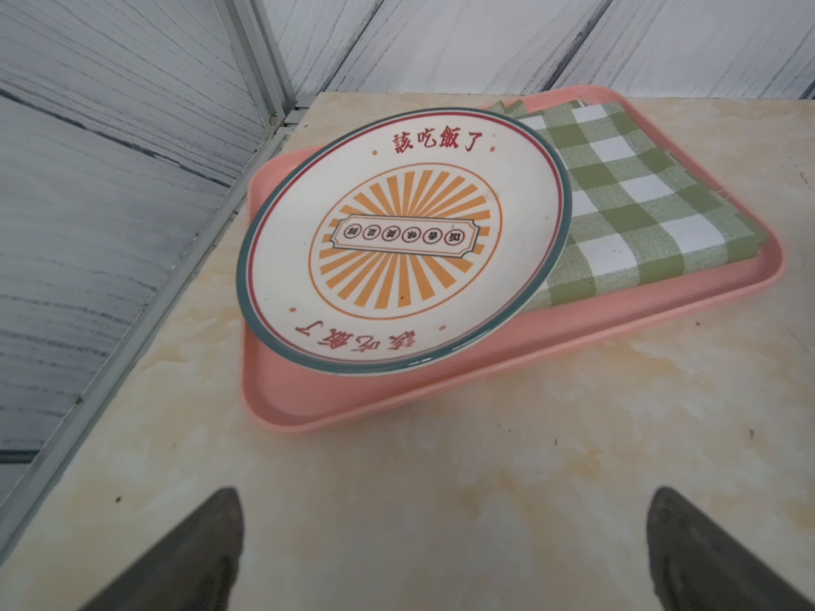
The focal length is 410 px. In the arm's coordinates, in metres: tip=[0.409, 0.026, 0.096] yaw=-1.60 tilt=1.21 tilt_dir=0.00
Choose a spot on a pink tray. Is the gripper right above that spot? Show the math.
Pink tray: pixel (298, 399)
Going straight down, the gripper lands at: (444, 564)
Gap right in the picture ≈ -0.070 m
Gap up in the picture ≈ 0.062 m
Picture right, in the arm's axes = (cos(yaw), sin(yaw)) = (cos(-1.60), sin(-1.60)) = (-0.029, -1.000)
Picture up, in the arm's axes = (-sin(yaw), cos(yaw)) = (1.000, -0.029)
Move = gap right × picture right + gap up × picture up = -0.070 × (-0.029, -1.000) + 0.062 × (1.000, -0.029) = (0.064, 0.068) m
New position = tip + move = (0.409, 0.026) + (0.064, 0.068) = (0.473, 0.094) m
Distance to move = √(0.064² + 0.068²) = 0.093 m
Lined up (within 0.02 m)? 0.093 ≥ 0.02, so no
